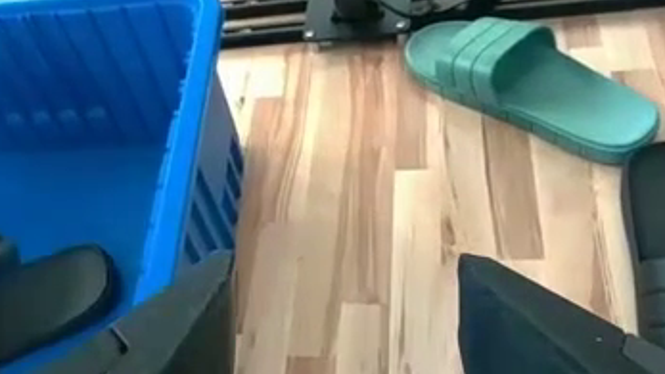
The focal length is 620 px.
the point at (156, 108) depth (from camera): 0.652 meters
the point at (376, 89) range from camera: 0.703 meters
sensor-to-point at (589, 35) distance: 0.690 meters
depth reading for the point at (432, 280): 0.557 meters
